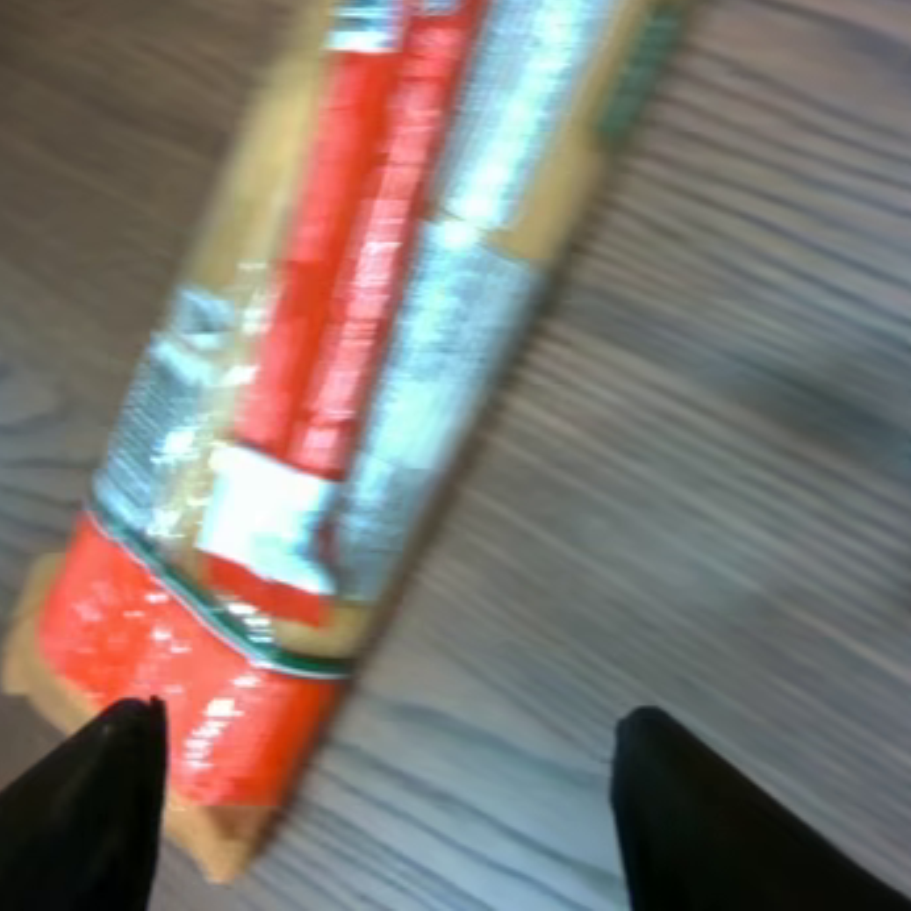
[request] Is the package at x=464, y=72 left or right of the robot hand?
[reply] Right
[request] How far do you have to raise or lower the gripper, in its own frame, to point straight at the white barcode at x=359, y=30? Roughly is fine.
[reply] Up 0.07 metres
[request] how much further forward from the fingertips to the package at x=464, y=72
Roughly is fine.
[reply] 0.11 metres
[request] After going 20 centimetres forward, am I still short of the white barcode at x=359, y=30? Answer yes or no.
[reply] No
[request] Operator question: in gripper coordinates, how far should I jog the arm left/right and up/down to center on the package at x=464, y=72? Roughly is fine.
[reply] Right 0.01 metres; up 0.07 metres
